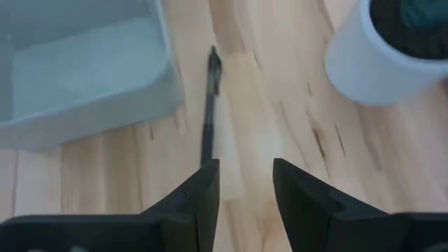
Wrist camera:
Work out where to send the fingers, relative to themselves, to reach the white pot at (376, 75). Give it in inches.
4.6 inches right / 1.2 inches up / 3.8 inches forward
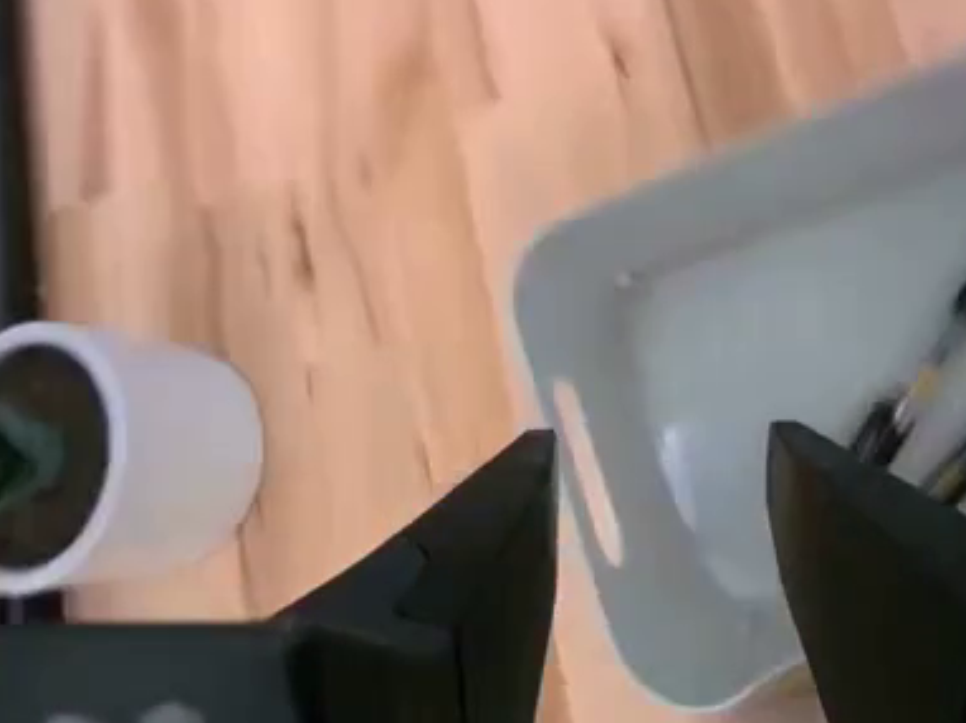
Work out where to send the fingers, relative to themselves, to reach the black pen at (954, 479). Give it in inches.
4.3 inches right / 3.3 inches down / 5.3 inches forward
